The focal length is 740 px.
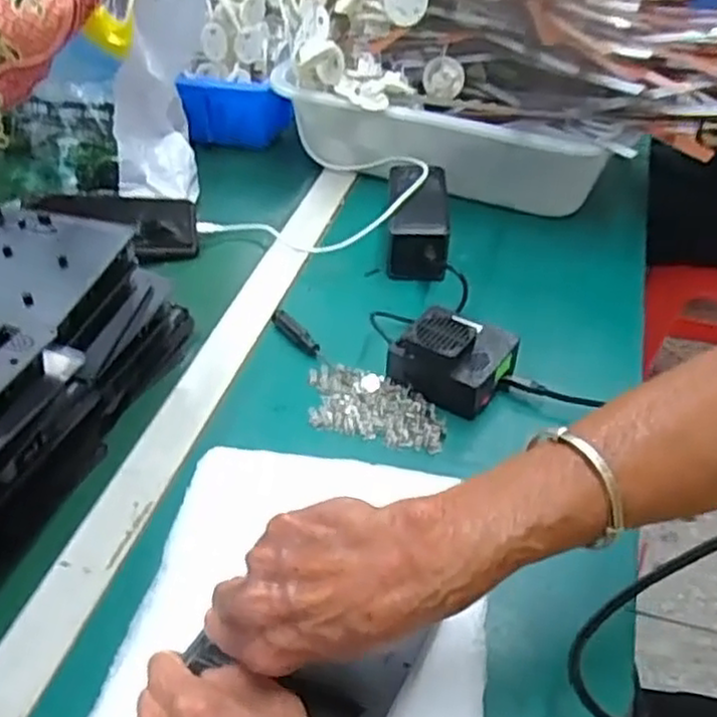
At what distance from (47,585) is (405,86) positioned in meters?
0.56

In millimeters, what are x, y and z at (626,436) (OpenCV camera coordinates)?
(118, 36, 330)

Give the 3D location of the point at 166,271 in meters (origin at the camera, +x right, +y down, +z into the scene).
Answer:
(-0.188, -0.083, 0.720)

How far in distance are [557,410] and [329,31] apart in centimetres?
45.0

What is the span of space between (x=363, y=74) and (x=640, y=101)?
0.25 metres

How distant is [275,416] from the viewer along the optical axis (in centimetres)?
53.1

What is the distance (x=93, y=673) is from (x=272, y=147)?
0.66 meters

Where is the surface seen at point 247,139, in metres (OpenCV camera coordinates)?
(-0.132, -0.254, 0.889)

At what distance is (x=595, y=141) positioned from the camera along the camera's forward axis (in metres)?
0.69

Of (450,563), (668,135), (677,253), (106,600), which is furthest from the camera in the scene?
(677,253)

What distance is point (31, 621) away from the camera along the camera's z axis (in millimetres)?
408

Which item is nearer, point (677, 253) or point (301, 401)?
point (301, 401)

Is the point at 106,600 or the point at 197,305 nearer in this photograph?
the point at 106,600

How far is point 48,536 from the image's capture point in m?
0.48

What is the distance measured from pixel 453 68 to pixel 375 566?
0.57m

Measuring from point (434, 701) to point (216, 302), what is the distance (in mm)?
487

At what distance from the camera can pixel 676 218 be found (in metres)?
1.14

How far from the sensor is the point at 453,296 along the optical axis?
66.8 centimetres

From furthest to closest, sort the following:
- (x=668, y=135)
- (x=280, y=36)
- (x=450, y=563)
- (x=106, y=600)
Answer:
(x=280, y=36) > (x=668, y=135) > (x=106, y=600) > (x=450, y=563)

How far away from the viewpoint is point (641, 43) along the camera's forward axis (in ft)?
2.18

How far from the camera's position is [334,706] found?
0.34 metres

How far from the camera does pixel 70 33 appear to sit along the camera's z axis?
689 millimetres
